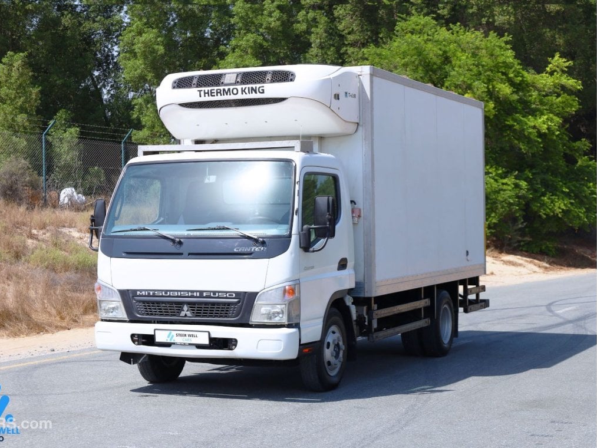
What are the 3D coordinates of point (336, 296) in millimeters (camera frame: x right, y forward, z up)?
(386, 9042, -739)

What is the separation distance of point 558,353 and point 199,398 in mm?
5443

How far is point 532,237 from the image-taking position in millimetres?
37418

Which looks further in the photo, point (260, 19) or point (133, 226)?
point (260, 19)

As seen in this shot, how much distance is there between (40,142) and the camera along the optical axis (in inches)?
1014

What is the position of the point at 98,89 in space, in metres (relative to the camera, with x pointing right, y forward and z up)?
(-9.69, 42.48, 6.49)

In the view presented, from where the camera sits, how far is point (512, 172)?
3514cm

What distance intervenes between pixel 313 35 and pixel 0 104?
14.5 metres

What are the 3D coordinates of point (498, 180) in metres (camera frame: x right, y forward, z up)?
(7.55, 33.46, 1.63)

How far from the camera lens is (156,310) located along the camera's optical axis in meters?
8.51

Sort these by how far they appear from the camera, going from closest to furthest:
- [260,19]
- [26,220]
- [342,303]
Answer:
1. [342,303]
2. [26,220]
3. [260,19]

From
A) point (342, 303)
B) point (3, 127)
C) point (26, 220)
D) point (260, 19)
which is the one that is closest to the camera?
point (342, 303)

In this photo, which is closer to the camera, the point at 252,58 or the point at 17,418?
the point at 17,418

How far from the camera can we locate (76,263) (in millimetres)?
18774

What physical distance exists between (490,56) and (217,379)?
2637 centimetres

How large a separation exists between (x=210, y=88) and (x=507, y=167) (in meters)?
28.1

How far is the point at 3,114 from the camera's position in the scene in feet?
110

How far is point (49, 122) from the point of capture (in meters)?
36.6

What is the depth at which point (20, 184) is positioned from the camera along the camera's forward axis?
24.6 meters

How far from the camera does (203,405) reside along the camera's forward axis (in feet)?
27.7

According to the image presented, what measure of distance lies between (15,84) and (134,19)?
7.41m

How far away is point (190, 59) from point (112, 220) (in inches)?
1281

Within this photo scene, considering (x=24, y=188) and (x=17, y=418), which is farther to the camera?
(x=24, y=188)
